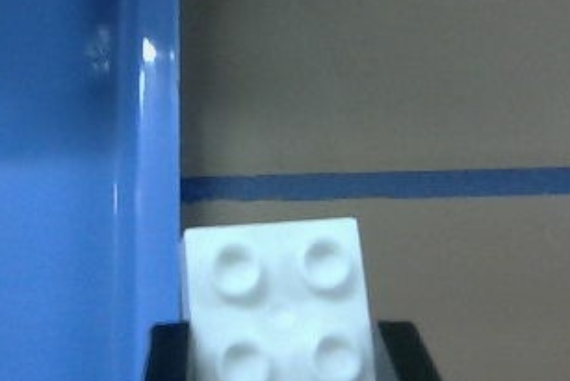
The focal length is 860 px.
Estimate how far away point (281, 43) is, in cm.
33.1
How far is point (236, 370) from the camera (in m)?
0.15
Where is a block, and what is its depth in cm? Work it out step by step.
Position in the image: (275, 302)
Edges: (191, 324), (369, 307)
Apparent span = √((369 - 191)² + (324 - 307)²) = 179 px
Actual span ≈ 3.2 cm
Depth = focal length × actual span / apparent span = 860 × 3.2 / 179 = 15.4 cm
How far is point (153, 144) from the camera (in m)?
0.29
